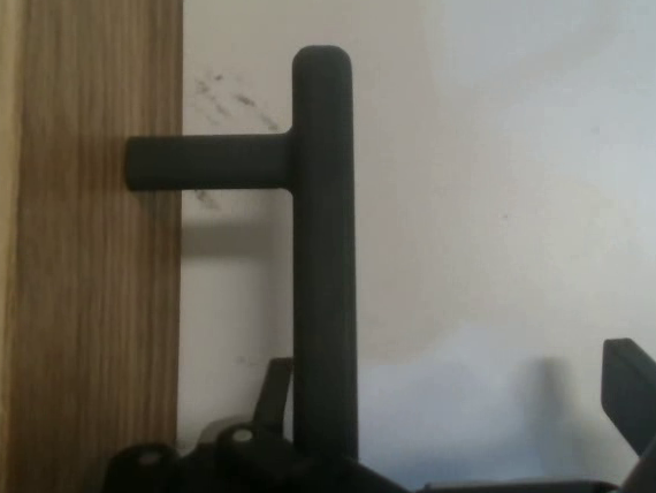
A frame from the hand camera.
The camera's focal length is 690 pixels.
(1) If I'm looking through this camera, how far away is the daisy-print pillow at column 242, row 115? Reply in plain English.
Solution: I don't see the daisy-print pillow anywhere in the frame.
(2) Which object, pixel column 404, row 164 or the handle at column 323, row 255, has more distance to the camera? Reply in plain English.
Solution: The farther one is pixel column 404, row 164.
